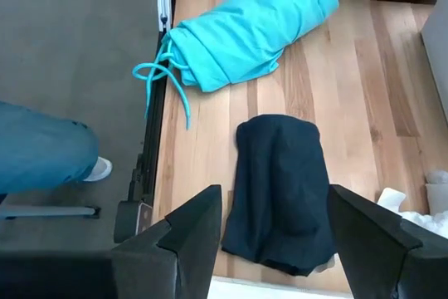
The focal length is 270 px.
Still short of the drawstring after the jaws advance 50 cm straight ahead? (Y/N)
N.

Looking through the gripper camera, what's the vertical distance between the gripper's aim line and the dark navy garment located at (278, 235)? In cm, please. Round it.
Down by 15 cm.

in gripper frame, up/down to the drawstring? In cm, please. Round it.
Up by 5 cm.

how far to strafe and how far to raise or lower to aim at the teal garment located at (224, 46)
In cm, please. Round it.
Left by 5 cm / up by 6 cm.

Tell me which way, left or right, the TCP should go for the dark navy garment located at (278, 235).
Right.

hmm, the drawstring... left of my hand or right?
Left.

